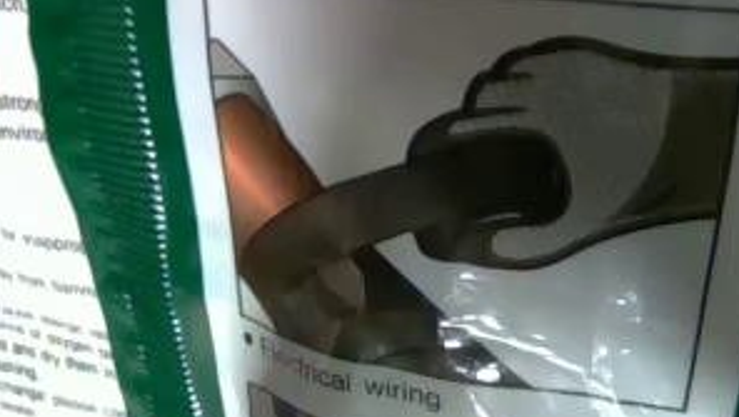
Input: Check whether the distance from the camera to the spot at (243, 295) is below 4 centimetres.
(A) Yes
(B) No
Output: (B)
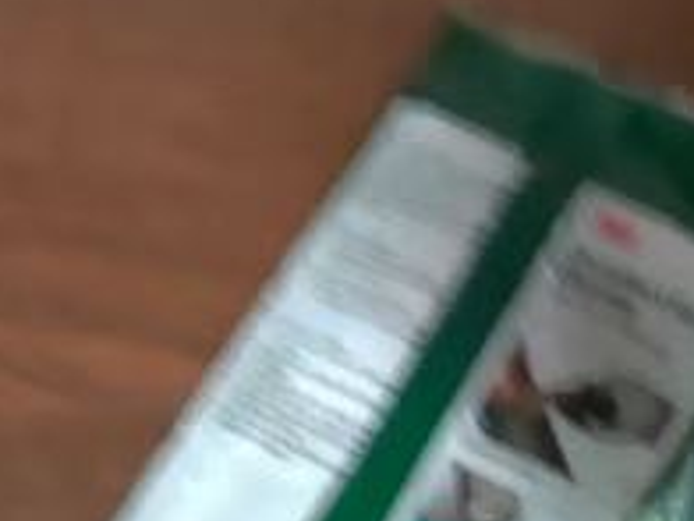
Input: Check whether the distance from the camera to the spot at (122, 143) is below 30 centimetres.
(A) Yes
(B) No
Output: (B)
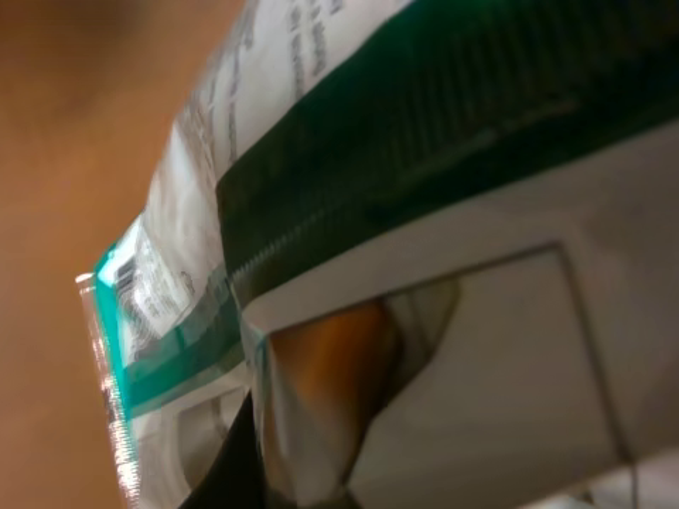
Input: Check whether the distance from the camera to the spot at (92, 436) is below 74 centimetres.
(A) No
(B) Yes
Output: (B)
